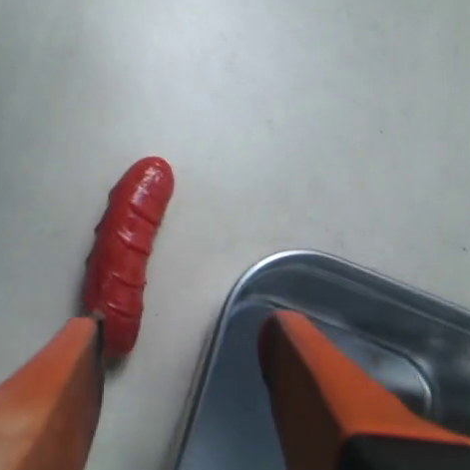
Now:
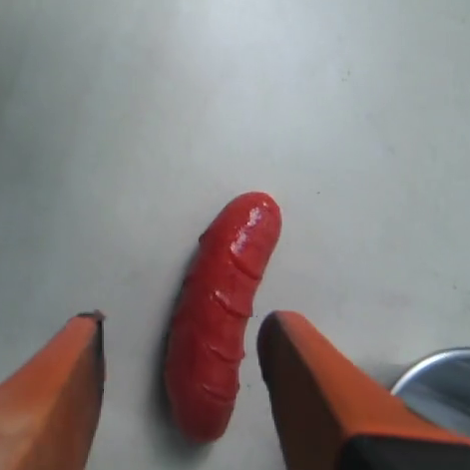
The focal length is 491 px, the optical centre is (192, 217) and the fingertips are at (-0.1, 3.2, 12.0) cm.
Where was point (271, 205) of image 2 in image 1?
[164, 165]
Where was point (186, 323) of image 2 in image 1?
[95, 259]
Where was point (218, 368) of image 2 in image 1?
[121, 291]
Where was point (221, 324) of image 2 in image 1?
[122, 256]
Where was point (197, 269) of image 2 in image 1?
[105, 218]
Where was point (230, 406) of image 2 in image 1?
[136, 323]
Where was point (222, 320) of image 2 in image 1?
[123, 253]
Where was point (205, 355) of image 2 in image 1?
[109, 280]
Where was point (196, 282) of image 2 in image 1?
[104, 228]
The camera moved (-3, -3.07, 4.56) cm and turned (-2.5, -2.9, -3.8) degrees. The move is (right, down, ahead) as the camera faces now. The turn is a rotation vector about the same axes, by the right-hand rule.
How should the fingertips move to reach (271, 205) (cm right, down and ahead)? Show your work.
Match in image 1: (164, 165)
Lens distortion: small
Without the rotation = (164, 165) rotated by (2.5, 2.9, 3.8) degrees = (193, 142)
Shift in x = 193 - 271 = -78 px
Pixels from centre = 193 - 192 = 1 px
Depth = (focal length * move right - pixels from centre * move ahead) / shift = (491 * (-3) - 1 * 4.56) / (-78) = (-1473 - 4.56) / (-78) = -1477.56 / (-78) = 18.9 cm
Right of the camera = (x - centre x) * depth / focal length = (271 - 192) * 18.9 / 491 = 3.0 cm
Down from the camera = (y - centre y) * depth / focal length = (205 - 217) * 18.9 / 491 = -0.5 cm
Offset = (right, down, depth) - fingertips = (3.0, -0.5, 18.9) - (-0.1, 3.2, 12.0) = (3.1, -3.7, 6.9) cm
If I closed now, would that point be between the fingertips? no
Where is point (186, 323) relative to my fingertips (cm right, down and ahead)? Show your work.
Match in image 1: (95, 259)
Lens distortion: small
Without the rotation = (95, 259) rotated by (2.5, 2.9, 3.8) degrees = (119, 232)
Shift in y = 232 - 323 = -91 px
Pixels from centre = 232 - 217 = 15 px
Depth = (focal length * move down - pixels from centre * move ahead) / shift = (491 * (-3.07) - 15 * 4.56) / (-91) = (-1507.37 - 68.4) / (-91) = -1575.77 / (-91) = 17.3 cm
Right of the camera = (x - centre x) * depth / focal length = (186 - 192) * 17.3 / 491 = -0.2 cm
Down from the camera = (y - centre y) * depth / focal length = (323 - 217) * 17.3 / 491 = 3.7 cm
Offset = (right, down, depth) - fingertips = (-0.2, 3.7, 17.3) - (-0.1, 3.2, 12.0) = (-0.1, 0.5, 5.3) cm
If I closed now, would that point be between the fingertips? no
